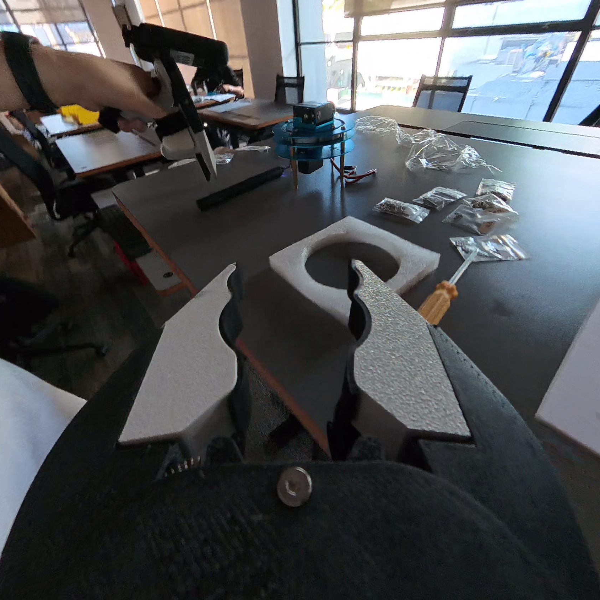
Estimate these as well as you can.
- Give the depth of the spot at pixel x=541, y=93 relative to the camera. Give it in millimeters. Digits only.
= 2630
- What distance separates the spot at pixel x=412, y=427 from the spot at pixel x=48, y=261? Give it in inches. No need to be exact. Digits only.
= 131
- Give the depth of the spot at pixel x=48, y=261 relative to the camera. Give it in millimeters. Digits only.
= 2496
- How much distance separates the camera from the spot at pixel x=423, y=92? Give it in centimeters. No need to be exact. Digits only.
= 238
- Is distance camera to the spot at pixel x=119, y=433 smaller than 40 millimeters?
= no
